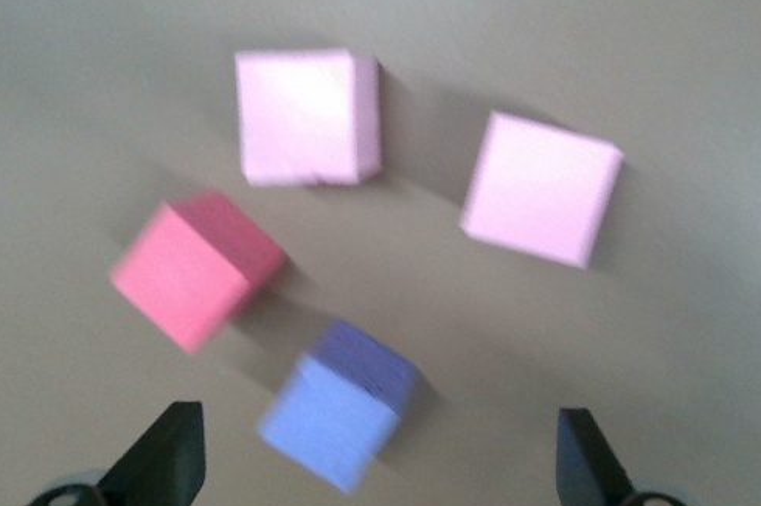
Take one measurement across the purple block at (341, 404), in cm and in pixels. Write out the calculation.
True size ≈ 8.3 cm
Endpoints: (303, 465), (380, 343)
Apparent size = √((380 − 303)² + (465 − 343)²) = 144 px
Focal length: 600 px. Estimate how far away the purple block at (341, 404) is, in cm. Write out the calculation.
Distance = focal length × true size ÷ apparent size = 600 × 8.3 ÷ 144 = 34.6 cm
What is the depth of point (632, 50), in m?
0.33
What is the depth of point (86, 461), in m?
0.43
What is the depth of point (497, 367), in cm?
37.5
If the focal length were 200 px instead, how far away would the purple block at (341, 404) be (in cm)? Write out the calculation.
Distance = focal length × true size ÷ apparent size = 200 × 8.3 ÷ 144 = 11.5 cm
